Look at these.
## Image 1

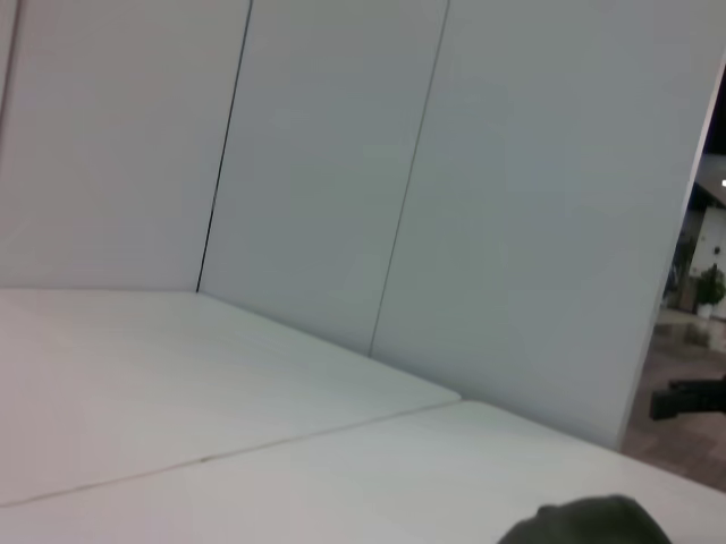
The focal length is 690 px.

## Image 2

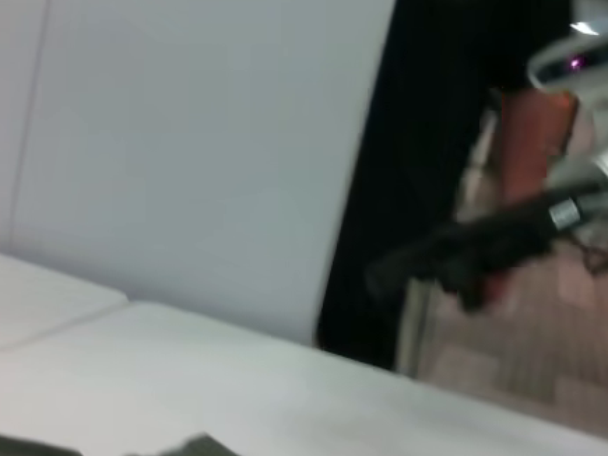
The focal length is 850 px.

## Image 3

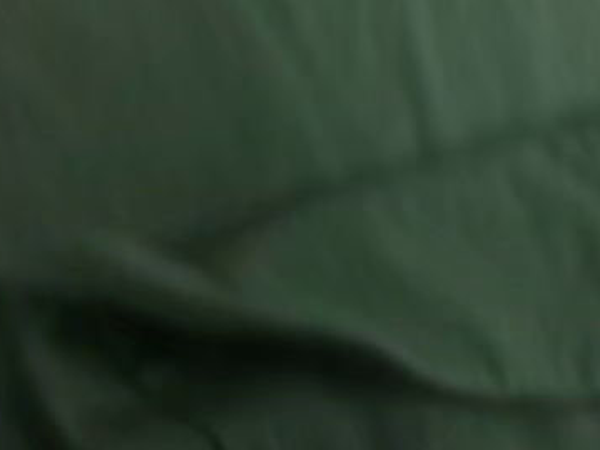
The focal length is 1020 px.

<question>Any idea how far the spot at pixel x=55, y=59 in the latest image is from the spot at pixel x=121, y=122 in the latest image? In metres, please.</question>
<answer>0.020 m</answer>
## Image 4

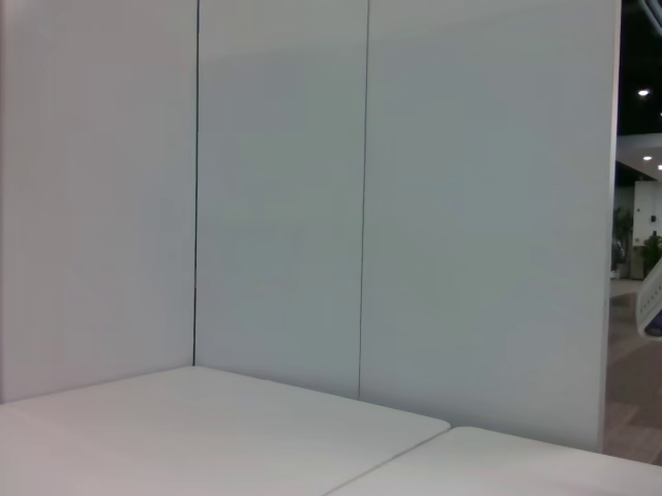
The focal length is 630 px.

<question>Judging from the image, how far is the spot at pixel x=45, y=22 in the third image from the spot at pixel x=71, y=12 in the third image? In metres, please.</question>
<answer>0.007 m</answer>
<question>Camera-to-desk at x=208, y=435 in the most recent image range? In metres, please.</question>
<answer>0.875 m</answer>
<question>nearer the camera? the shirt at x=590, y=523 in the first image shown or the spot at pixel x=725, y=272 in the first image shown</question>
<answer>The shirt at x=590, y=523 in the first image shown</answer>
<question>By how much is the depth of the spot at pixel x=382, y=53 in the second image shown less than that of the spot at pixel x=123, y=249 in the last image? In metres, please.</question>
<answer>0.275 m</answer>
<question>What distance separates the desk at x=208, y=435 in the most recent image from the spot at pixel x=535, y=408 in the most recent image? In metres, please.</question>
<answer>0.468 m</answer>
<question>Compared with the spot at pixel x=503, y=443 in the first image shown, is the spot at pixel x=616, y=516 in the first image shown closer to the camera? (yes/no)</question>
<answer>Yes</answer>
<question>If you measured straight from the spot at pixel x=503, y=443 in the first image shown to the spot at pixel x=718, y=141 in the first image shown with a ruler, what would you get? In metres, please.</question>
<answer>4.219 m</answer>
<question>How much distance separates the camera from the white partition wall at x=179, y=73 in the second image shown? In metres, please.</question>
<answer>0.931 m</answer>
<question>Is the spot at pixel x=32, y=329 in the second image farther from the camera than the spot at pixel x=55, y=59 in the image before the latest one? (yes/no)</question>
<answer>Yes</answer>
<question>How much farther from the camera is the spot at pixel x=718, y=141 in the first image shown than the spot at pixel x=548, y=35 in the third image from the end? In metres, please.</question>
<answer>3.422 m</answer>
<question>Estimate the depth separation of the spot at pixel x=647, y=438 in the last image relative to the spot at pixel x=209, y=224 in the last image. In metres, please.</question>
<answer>1.677 m</answer>
